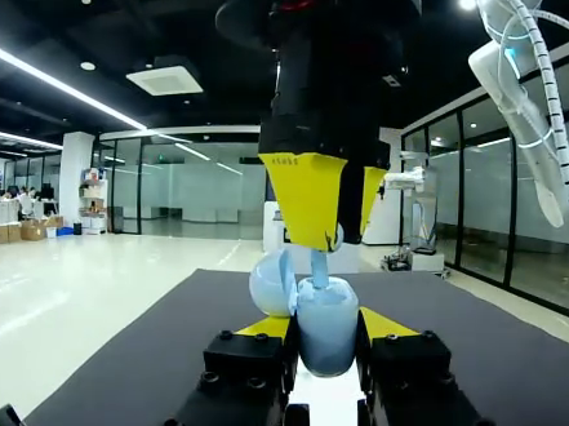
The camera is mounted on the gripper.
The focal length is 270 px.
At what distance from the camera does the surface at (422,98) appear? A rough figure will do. 3.3 m
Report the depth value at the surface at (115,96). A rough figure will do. 3.4 m
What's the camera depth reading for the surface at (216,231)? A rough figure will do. 4.8 m
